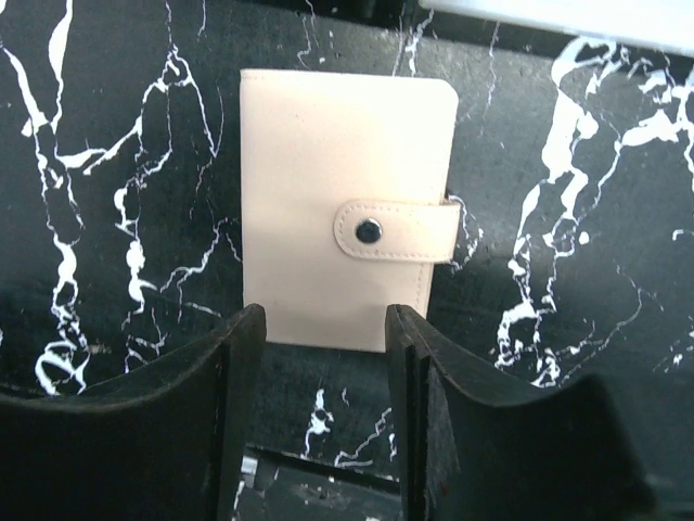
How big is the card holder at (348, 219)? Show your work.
Real size ≈ 10.4 cm
Opposite edges: (349, 75), (349, 348)
Size in the image = 348 − 75 = 273 px
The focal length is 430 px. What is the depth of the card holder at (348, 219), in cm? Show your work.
Depth = focal length × real size / size in the image = 430 × 10.4 / 273 = 16.4 cm
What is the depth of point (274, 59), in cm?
15.7
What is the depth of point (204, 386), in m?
0.083
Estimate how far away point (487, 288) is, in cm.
18.1
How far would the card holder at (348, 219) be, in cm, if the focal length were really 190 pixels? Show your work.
Depth = focal length × real size / size in the image = 190 × 10.4 / 273 = 7.2 cm
